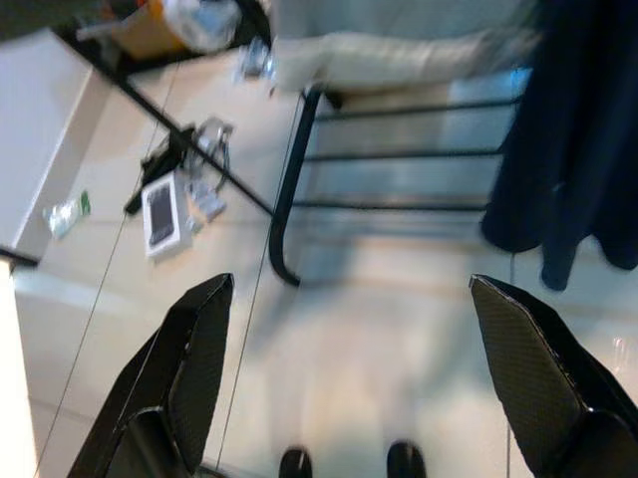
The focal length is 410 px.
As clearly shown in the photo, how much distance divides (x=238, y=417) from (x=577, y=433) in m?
0.862

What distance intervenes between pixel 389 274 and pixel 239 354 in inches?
14.52

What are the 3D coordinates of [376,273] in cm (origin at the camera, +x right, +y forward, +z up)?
(12.3, 82.8, -9.0)

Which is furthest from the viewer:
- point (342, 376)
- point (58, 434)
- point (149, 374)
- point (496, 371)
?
point (58, 434)

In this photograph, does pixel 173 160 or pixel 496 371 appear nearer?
pixel 496 371

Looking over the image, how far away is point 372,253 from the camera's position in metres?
0.846

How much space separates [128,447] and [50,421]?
1251 mm

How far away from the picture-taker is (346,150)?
0.953m

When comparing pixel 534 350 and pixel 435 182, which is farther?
pixel 435 182

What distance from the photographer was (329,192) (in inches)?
36.73

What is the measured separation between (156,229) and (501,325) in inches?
42.54

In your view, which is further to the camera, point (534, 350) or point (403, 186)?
point (403, 186)

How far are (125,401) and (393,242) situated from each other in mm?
791

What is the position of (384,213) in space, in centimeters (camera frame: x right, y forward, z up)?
(14.6, 86.8, 3.5)

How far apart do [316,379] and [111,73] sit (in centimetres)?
62.6

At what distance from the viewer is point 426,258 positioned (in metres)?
0.800

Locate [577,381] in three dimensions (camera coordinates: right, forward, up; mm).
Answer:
(46, 70, -27)

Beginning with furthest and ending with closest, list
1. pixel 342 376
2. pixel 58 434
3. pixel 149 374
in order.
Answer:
pixel 58 434 → pixel 342 376 → pixel 149 374

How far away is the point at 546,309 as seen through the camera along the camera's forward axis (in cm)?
8.6

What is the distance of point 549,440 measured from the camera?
0.074m

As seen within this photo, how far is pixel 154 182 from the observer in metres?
1.156

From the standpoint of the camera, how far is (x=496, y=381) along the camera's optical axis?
9.7 cm

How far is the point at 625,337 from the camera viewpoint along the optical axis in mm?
610
